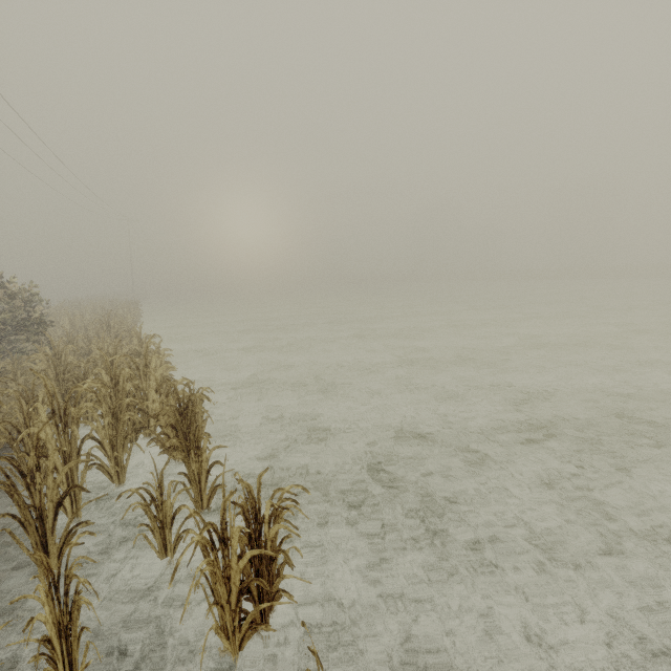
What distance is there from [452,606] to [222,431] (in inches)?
205

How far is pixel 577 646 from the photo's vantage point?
2.82m

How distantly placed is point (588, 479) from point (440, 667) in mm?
3669

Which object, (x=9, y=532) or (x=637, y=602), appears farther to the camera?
(x=9, y=532)

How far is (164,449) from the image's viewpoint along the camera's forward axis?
5.92 metres

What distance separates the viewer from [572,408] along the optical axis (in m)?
7.31

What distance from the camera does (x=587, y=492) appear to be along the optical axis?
184 inches

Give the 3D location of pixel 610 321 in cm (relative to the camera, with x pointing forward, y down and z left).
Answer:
(1700, -72, -1395)

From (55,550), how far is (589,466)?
7.18 meters

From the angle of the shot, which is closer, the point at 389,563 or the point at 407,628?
the point at 407,628

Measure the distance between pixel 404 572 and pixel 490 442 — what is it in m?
3.30

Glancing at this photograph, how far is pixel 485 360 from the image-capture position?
11289 mm

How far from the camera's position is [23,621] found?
320 cm

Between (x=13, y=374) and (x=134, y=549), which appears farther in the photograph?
(x=13, y=374)

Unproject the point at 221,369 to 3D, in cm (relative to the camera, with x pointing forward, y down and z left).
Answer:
(1182, 120, 401)

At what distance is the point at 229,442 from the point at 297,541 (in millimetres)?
2983

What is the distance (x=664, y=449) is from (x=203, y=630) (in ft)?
23.6

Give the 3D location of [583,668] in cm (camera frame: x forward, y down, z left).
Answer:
(267, 265, -197)

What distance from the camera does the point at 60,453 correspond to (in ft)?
14.0

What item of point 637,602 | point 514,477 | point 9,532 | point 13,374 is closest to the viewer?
point 637,602

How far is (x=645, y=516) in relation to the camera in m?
4.18

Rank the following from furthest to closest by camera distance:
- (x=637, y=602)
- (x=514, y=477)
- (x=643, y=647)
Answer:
1. (x=514, y=477)
2. (x=637, y=602)
3. (x=643, y=647)

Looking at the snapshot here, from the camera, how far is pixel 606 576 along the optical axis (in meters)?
3.43
